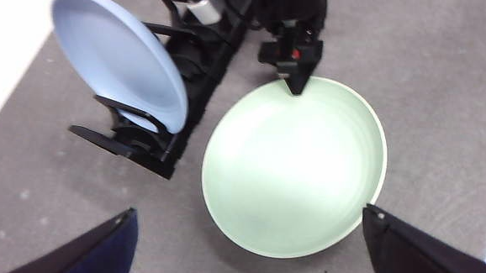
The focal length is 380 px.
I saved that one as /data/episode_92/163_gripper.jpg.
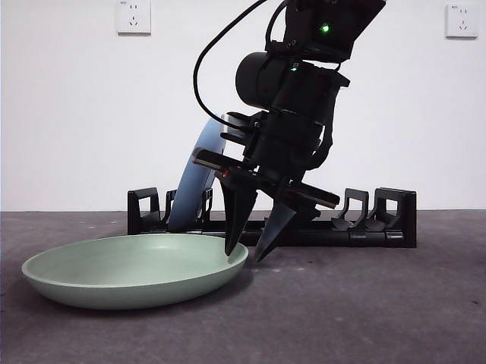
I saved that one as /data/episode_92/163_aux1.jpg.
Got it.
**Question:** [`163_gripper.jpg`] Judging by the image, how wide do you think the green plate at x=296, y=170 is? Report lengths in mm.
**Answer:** 200 mm

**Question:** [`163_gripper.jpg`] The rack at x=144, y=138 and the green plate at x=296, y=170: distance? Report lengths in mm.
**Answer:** 210 mm

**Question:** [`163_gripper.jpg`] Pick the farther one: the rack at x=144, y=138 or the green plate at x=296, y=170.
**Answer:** the rack

